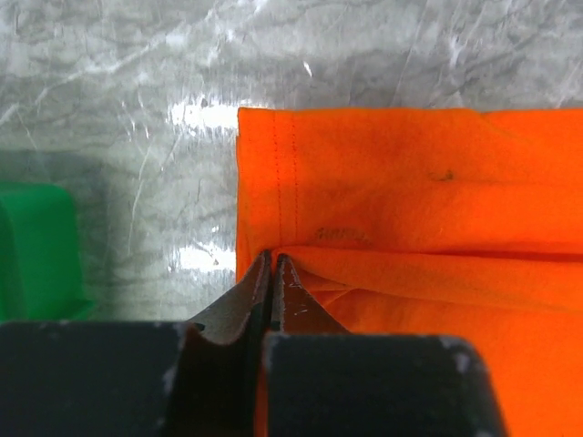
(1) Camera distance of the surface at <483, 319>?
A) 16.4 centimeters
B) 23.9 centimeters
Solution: A
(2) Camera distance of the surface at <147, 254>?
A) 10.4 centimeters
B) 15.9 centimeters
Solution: B
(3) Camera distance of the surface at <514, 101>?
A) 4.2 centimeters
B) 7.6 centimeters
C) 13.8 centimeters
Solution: C
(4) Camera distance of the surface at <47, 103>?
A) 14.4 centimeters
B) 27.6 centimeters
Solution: A
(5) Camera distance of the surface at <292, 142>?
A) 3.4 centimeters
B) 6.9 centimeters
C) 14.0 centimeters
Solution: C
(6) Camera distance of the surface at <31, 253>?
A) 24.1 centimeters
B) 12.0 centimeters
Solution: B
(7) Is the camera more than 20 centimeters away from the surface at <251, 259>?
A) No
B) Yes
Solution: A
